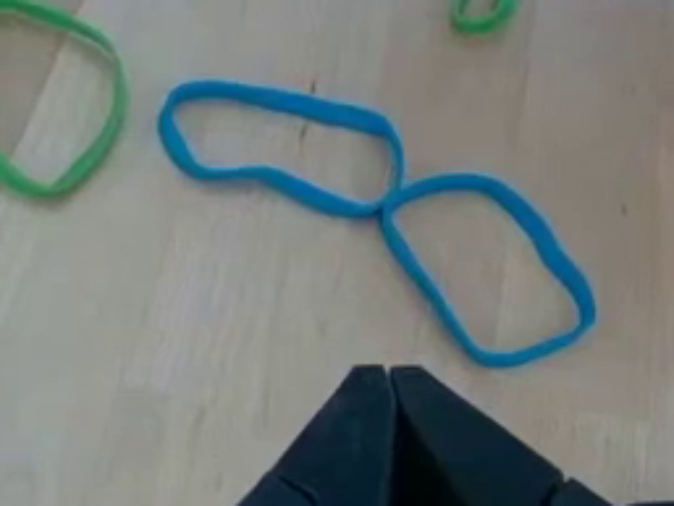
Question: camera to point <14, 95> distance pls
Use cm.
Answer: Its depth is about 22.8 centimetres.

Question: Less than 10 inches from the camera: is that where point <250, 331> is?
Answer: yep

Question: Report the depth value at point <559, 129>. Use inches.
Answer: About 10.7 inches from the camera.

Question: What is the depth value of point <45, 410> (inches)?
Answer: 7.7 inches.

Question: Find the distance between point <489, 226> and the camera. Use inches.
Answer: Its depth is about 9.8 inches.

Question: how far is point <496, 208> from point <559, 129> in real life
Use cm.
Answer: About 3.9 centimetres, straight-line.

